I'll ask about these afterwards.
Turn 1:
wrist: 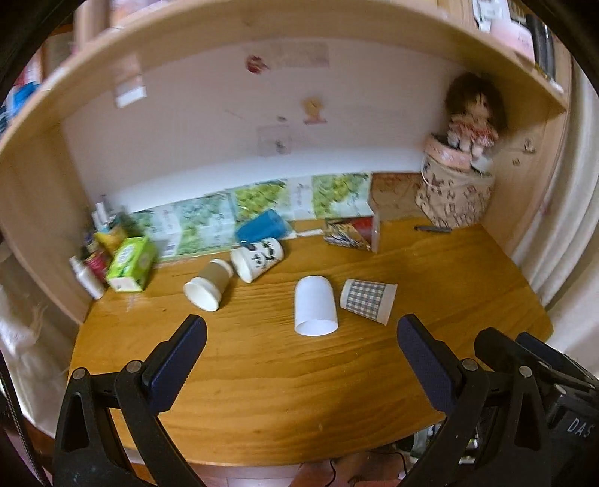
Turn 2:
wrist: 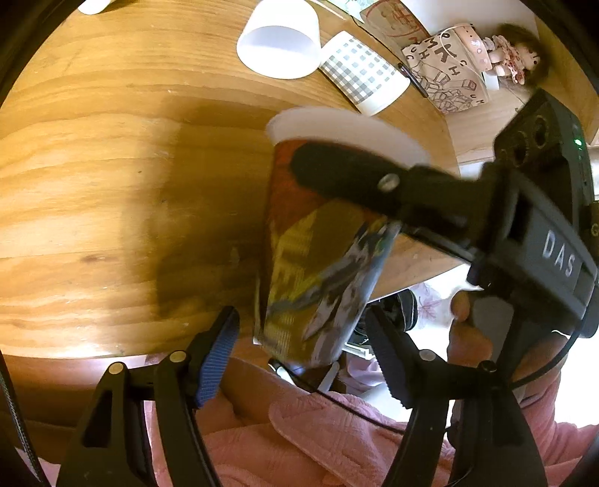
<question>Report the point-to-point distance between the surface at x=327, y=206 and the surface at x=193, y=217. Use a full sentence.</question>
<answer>distance from the surface at x=327, y=206 to the surface at x=193, y=217 is roughly 8.6 cm</answer>
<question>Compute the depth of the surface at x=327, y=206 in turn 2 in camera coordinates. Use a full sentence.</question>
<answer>The z-distance from the camera to the surface at x=327, y=206 in turn 2 is 7.8 cm.</answer>
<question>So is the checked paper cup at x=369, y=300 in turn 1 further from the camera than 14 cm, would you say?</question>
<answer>yes</answer>
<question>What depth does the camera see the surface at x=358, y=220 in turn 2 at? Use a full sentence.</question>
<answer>The surface at x=358, y=220 in turn 2 appears at a camera distance of 7.9 cm.</answer>
